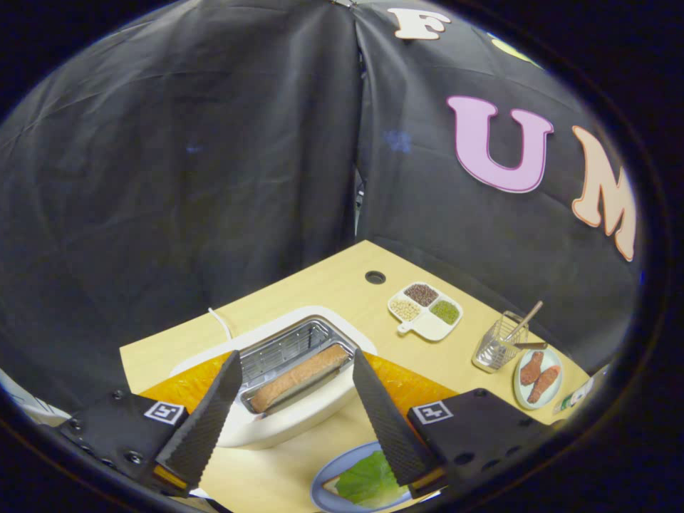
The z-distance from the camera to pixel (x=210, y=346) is 351 millimeters.
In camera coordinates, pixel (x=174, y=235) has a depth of 445 millimeters.
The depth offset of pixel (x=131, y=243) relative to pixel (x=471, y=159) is -193 millimeters.
